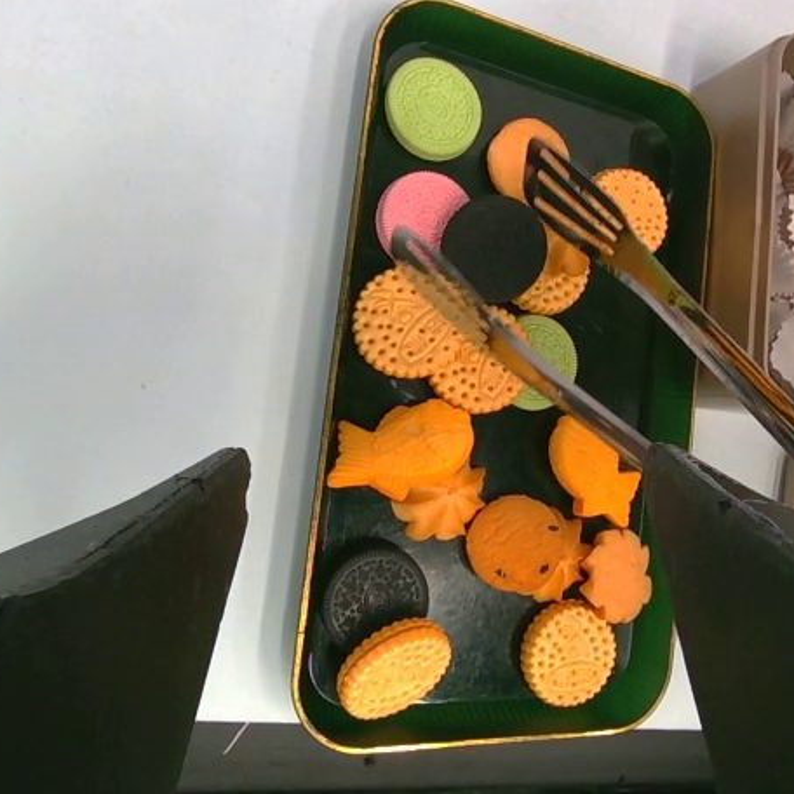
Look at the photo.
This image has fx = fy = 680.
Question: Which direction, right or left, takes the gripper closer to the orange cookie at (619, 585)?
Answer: right

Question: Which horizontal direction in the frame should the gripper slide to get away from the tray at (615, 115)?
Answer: left

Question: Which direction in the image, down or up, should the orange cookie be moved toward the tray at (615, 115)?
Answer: up

